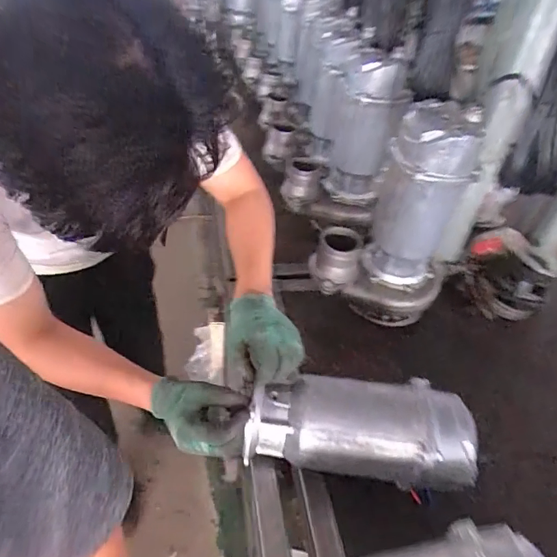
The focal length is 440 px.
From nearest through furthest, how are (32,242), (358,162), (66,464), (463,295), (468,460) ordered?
(66,464), (468,460), (32,242), (463,295), (358,162)

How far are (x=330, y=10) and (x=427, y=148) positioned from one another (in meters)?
0.668

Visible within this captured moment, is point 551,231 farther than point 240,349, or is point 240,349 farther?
point 551,231

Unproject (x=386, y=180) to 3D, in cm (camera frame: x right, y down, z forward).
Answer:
(24.6, -22.4, 101.1)

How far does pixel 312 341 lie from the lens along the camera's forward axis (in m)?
0.846

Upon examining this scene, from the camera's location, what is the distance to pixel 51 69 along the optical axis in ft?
1.112

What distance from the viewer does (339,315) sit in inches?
34.48

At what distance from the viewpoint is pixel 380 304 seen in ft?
2.630

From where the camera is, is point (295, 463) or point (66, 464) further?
point (295, 463)

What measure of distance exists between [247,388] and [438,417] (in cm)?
25.0

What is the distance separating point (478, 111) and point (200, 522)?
4.268 feet

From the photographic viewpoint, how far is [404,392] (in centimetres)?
59.2

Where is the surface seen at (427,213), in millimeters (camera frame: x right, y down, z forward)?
(237, -103, 705)

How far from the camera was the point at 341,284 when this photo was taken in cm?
78.5

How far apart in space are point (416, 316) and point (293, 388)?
14.47 inches

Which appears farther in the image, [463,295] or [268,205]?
[463,295]

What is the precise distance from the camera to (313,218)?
0.999 m

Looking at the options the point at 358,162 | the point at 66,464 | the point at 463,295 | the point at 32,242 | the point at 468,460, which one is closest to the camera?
the point at 66,464

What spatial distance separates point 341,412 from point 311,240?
54.6 cm

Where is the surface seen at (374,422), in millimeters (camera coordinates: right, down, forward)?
(122, 183, 560)

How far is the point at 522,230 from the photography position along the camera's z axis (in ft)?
3.167

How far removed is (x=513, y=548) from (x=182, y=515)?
1.108 m

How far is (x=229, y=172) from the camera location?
726mm
